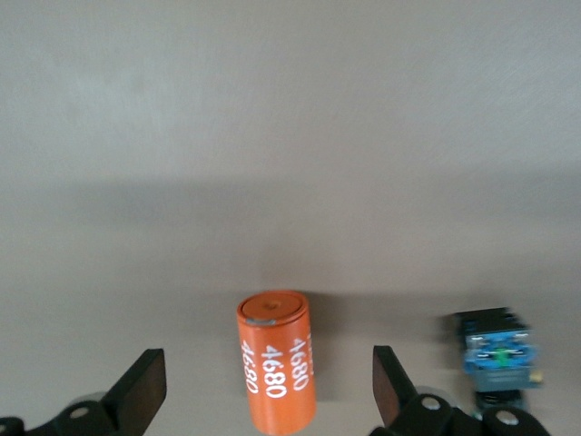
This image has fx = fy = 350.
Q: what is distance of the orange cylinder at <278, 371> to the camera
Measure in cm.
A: 21.1 cm
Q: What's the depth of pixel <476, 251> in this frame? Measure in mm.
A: 219 mm
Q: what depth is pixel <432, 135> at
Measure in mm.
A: 207 mm
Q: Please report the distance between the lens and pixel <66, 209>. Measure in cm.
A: 24.9 cm
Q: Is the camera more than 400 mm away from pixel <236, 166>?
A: No
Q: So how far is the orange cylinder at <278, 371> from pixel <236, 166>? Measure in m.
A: 0.129 m
